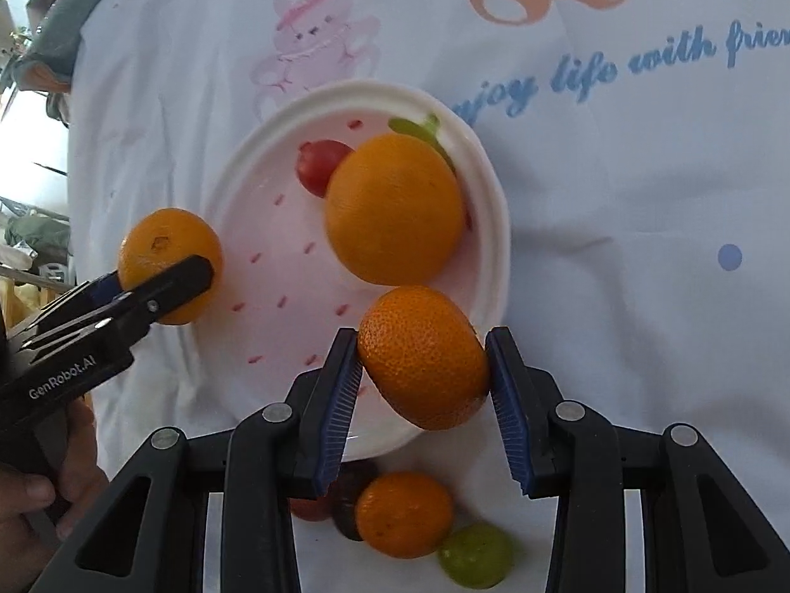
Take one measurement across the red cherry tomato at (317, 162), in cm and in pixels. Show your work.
True span ≈ 2.9 cm
Endpoints: (303, 186), (331, 140)
Apparent span = √((331 − 303)² + (186 − 140)²) = 54 px
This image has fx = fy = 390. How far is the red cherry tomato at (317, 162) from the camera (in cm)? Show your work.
Distance = focal length × true span ÷ apparent span = 390 × 2.9 ÷ 54 = 20.9 cm
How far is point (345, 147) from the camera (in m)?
0.199
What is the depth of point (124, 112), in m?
0.334
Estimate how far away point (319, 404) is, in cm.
8.2
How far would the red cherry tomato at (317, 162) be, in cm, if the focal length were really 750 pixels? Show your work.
Distance = focal length × true span ÷ apparent span = 750 × 2.9 ÷ 54 = 40.3 cm
